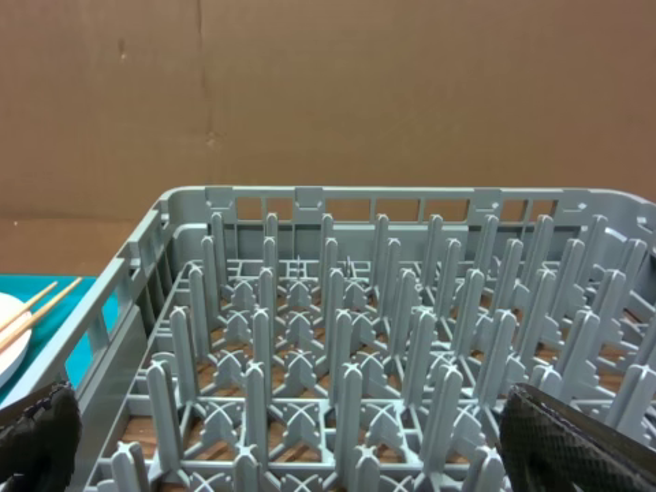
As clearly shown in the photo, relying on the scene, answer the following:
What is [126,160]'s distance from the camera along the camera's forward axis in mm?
584

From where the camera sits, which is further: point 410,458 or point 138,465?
point 410,458

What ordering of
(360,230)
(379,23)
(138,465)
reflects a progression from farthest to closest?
1. (379,23)
2. (360,230)
3. (138,465)

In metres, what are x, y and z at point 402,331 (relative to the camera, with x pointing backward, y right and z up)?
(-0.349, 0.057, -0.066)

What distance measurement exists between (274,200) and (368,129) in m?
0.174

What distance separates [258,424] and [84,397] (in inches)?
4.06

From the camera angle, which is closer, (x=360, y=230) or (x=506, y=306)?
(x=506, y=306)

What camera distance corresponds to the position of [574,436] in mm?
75

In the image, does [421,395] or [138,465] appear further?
[421,395]

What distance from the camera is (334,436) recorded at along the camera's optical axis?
0.950 feet

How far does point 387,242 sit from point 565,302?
17.7 cm

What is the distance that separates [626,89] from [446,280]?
37.1 centimetres

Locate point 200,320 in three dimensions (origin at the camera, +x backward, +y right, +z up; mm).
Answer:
(-338, -100, -58)

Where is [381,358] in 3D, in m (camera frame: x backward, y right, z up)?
(-0.370, 0.043, -0.092)

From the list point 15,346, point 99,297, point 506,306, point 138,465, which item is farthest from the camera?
point 506,306

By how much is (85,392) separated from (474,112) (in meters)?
0.525

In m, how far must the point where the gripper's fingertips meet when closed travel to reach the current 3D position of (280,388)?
0.244

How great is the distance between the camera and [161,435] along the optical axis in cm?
24.3

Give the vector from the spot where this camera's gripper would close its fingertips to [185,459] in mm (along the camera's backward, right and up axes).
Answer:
(-173, -80, -99)

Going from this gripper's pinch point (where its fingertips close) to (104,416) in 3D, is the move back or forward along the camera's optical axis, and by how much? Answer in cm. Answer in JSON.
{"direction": "forward", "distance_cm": 17.1}

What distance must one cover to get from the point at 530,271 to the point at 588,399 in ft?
0.534

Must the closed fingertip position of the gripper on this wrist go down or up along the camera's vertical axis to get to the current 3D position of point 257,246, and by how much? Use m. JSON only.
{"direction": "up", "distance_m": 0.034}

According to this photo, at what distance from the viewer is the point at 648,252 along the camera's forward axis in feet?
1.468

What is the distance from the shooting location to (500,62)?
21.54 inches

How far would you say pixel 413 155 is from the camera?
59.3 centimetres

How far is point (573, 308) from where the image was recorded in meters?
0.451

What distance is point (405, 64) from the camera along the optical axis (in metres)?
0.544
